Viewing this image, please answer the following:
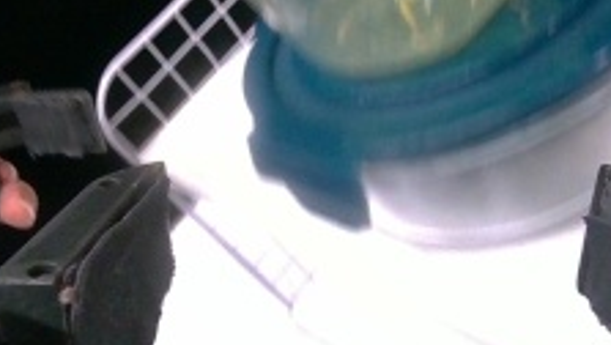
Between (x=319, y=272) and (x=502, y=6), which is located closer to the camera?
(x=502, y=6)

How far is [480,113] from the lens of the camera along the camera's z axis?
0.149 m

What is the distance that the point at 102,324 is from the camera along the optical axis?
74 mm

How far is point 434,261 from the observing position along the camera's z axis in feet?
1.426

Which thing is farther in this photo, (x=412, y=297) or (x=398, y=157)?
(x=412, y=297)

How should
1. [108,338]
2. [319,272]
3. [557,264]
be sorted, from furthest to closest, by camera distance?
[319,272] → [557,264] → [108,338]

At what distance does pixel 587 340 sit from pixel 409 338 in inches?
4.47

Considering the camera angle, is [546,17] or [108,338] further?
[546,17]

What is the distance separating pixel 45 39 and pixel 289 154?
97.9cm

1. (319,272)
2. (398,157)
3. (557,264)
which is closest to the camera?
(398,157)

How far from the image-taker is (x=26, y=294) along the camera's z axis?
66mm

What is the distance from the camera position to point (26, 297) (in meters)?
0.066

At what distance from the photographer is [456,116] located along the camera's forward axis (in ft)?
0.501

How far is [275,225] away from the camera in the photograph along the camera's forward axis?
57.1 centimetres

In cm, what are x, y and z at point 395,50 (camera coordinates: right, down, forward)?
(2.6, -3.5, 17.1)

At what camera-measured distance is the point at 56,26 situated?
40.84 inches

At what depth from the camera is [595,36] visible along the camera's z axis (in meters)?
0.145

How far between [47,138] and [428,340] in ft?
0.900

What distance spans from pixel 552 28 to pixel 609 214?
0.081 m

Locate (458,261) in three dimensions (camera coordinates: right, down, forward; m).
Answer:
(0.110, 0.064, 0.423)

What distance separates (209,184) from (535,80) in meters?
0.200

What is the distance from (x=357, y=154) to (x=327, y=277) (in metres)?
0.326

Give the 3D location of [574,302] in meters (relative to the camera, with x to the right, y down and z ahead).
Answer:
(0.165, 0.080, 0.361)
